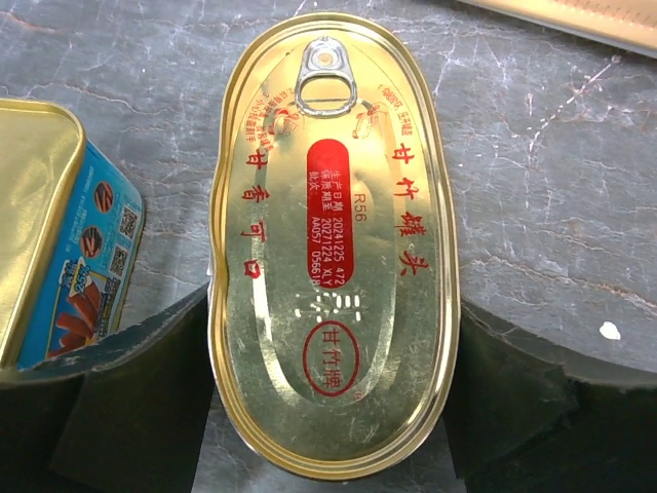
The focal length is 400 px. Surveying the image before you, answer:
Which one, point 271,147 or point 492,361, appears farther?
point 271,147

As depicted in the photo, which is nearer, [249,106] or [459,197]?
[249,106]

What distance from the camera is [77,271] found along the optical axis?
0.124 meters

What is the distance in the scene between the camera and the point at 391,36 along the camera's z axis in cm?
13.8

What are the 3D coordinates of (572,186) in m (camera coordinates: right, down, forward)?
(0.102, -0.026, 0.166)

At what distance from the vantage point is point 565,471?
6.6cm

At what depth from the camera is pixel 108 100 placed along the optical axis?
0.614 feet

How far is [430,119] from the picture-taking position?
0.127 meters

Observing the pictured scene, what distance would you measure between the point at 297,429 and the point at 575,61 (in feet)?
0.665

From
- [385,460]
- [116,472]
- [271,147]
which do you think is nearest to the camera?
[116,472]

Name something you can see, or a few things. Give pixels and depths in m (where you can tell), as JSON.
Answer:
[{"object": "pull-ring", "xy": [326, 77]}, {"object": "rectangular gold-lidded tin", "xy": [41, 226], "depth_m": 0.114}]

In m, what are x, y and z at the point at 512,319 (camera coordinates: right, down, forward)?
(0.069, 0.027, 0.149)

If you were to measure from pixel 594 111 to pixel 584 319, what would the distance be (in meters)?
0.096

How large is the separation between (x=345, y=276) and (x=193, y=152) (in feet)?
0.340

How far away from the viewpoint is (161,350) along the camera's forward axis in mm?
91

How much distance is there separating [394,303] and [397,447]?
1.40 inches

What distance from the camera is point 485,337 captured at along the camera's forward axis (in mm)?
92

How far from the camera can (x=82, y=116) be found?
0.185 metres
